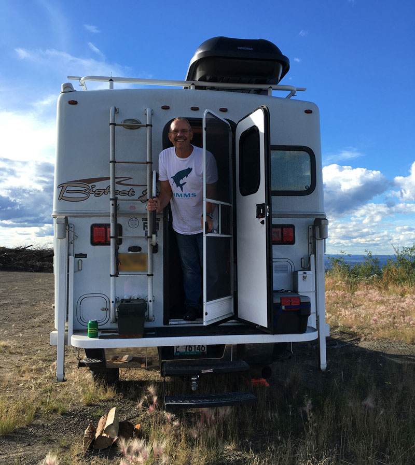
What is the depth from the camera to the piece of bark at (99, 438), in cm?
342.6
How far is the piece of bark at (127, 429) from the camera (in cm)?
356.6
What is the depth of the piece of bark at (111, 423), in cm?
348.4
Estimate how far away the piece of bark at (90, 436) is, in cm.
344.7
